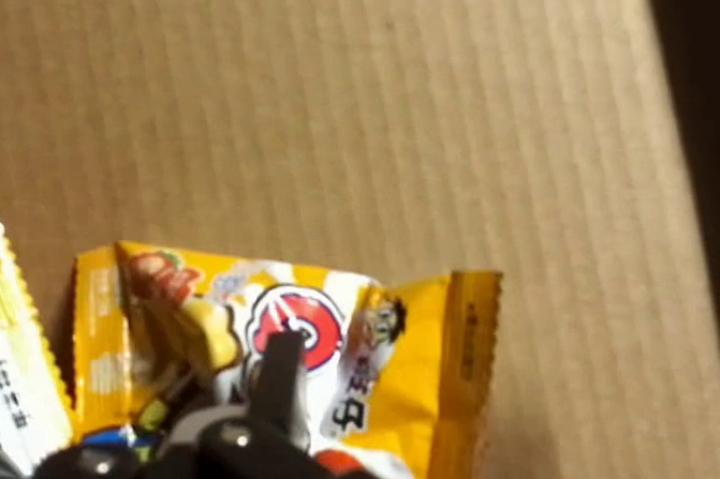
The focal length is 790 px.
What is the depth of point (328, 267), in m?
0.201
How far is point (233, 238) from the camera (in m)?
0.201
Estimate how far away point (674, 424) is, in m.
0.198
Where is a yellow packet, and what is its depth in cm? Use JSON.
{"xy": [182, 311], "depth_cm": 18.2}
